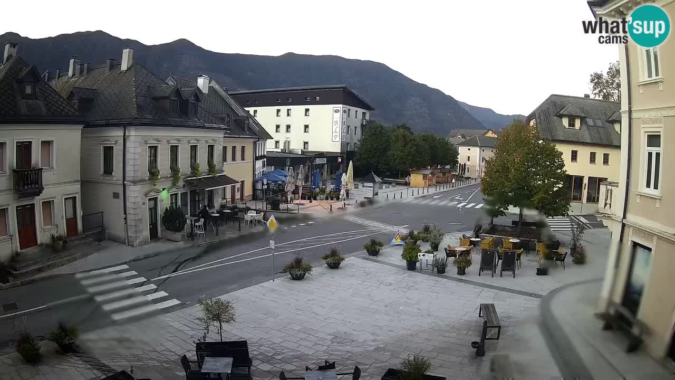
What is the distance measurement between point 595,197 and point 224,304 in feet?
120

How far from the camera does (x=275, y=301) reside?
14.8 metres

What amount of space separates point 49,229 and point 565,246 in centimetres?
2459

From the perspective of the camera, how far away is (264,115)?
78.3 m

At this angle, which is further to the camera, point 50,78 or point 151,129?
point 50,78

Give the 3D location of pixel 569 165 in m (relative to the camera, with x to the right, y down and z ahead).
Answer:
(18.66, -1.97, 37.25)

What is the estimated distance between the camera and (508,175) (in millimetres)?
24562

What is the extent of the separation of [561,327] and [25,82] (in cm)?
2192

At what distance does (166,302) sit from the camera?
48.6 feet

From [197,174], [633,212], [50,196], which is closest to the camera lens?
[633,212]

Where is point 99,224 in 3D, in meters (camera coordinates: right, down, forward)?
(-12.00, 1.74, 23.38)

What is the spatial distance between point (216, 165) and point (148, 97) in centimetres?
608

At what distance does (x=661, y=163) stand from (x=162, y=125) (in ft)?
70.8

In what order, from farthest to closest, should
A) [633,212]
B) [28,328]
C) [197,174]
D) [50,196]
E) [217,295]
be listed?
[197,174], [50,196], [217,295], [28,328], [633,212]

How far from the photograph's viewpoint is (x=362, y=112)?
7756cm

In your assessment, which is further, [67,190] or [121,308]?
[67,190]

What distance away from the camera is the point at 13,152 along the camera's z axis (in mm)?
18469

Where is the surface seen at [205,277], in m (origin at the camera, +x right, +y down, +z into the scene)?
(-5.06, 3.34, 17.75)

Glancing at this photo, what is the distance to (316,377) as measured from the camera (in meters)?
8.31

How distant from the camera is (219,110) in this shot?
39.4 metres

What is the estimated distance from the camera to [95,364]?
408 inches

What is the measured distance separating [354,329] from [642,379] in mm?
6435
